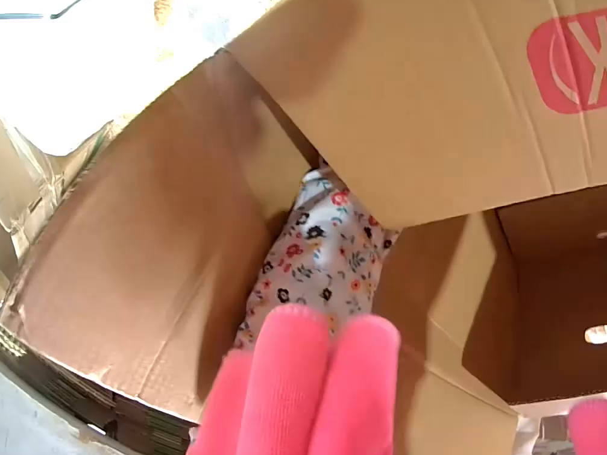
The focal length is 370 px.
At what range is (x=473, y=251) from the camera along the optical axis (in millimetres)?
477

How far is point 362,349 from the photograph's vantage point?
0.133 meters

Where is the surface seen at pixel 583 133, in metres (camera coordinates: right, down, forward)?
(0.124, -0.046, 0.130)

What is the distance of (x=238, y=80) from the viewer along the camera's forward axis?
7.77 inches

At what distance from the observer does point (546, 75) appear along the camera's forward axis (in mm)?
118

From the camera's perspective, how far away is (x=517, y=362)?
1.651ft

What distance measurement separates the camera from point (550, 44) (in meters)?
0.107

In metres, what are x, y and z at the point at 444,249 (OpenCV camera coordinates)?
(0.176, 0.027, 0.441)

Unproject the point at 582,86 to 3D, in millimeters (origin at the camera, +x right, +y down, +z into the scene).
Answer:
(109, -62, 113)

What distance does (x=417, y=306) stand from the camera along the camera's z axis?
0.395m

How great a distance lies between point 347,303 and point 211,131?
0.152 metres

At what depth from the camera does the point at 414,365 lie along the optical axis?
1.186 ft

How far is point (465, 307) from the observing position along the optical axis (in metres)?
0.443
